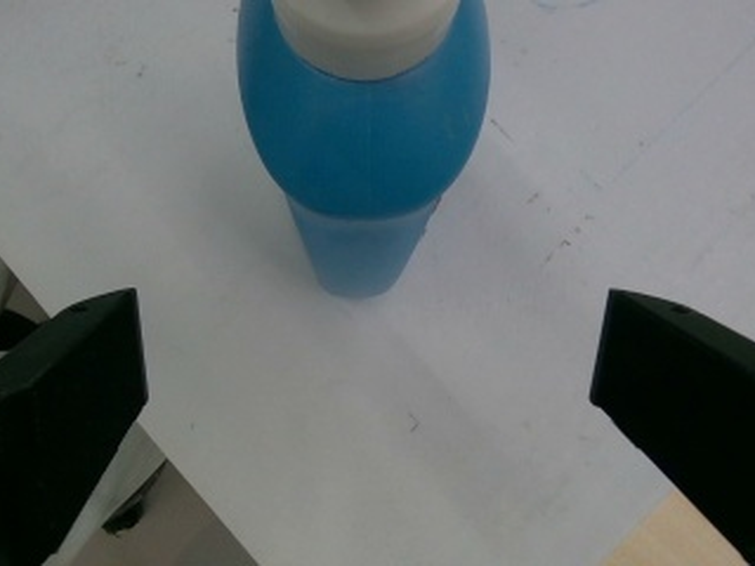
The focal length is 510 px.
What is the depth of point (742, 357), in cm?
7.1
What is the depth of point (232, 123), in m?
0.270
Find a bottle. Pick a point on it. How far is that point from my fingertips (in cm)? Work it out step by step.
Where the fingertips would meet: pixel (360, 321), depth ≈ 11.2 cm
Bottle: pixel (364, 130), depth ≈ 9.4 cm
Ahead = object depth - fingertip depth = 9.4 - 11.2 = -1.8 cm
Right of the fingertips ≈ -0.1 cm
Down from the fingertips ≈ -3.6 cm
Distance = sqrt(ahead^2 + right^2 + down^2) = sqrt((-1.8)^2 + (-0.1)^2 + (-3.6)^2) = 4.0 cm
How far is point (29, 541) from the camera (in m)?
0.066
